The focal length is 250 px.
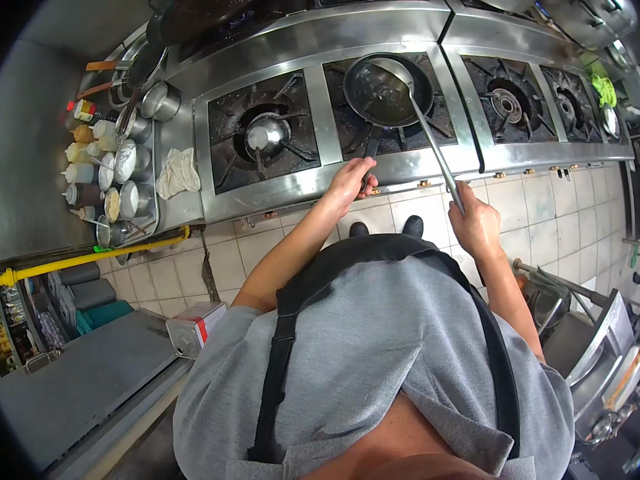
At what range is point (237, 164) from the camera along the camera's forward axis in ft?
1.991

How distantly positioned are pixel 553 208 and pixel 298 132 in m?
1.693

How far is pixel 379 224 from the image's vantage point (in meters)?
1.274

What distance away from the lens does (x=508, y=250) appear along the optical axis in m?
1.181

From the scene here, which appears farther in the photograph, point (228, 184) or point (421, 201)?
point (421, 201)

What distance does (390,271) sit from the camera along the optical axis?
0.276 meters

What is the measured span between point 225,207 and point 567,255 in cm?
203.1

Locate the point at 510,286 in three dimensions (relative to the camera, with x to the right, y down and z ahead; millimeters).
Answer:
(308, 78, 308)

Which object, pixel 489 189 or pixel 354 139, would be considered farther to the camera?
pixel 489 189

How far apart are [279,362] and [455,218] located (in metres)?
0.361

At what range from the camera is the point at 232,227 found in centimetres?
144.0

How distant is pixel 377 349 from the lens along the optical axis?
194mm

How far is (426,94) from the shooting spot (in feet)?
1.557

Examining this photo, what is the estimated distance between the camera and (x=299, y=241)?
41.4 cm

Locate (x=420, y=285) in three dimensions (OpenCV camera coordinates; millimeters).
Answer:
(109, 50, 250)

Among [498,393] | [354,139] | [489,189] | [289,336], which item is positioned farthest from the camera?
[489,189]

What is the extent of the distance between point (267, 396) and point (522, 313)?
39.2 centimetres

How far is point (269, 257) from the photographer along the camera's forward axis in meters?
0.400

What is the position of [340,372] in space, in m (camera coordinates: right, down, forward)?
(0.014, 0.104, 0.173)

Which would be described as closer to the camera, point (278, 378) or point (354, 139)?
point (278, 378)

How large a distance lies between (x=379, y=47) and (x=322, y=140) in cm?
33.8

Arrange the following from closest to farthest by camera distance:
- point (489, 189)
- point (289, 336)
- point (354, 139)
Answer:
point (289, 336), point (354, 139), point (489, 189)

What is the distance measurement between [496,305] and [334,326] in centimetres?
30.0
